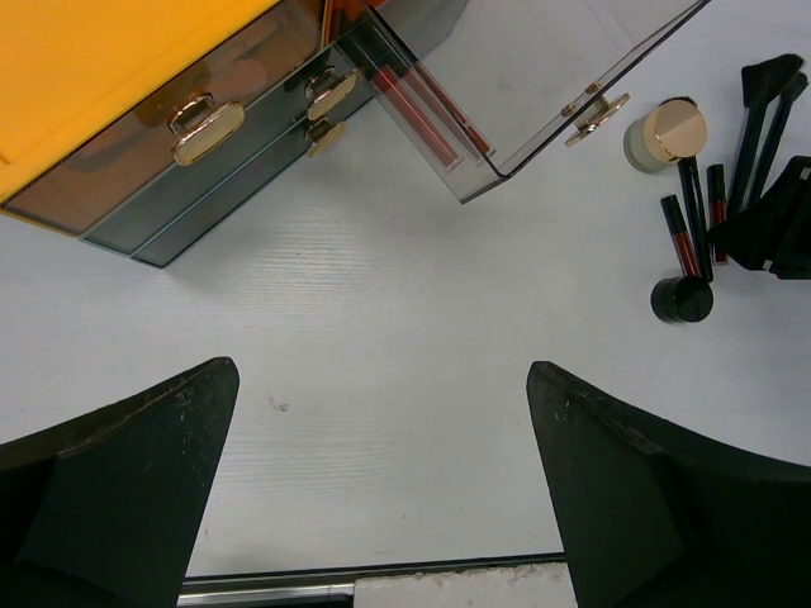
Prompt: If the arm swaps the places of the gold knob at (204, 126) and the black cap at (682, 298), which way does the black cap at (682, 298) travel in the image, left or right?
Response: Left

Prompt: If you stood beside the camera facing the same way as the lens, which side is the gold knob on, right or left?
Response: Left

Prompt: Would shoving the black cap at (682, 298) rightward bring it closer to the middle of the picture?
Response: No

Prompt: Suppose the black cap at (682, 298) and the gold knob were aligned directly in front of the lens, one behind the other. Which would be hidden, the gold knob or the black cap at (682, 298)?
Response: The black cap

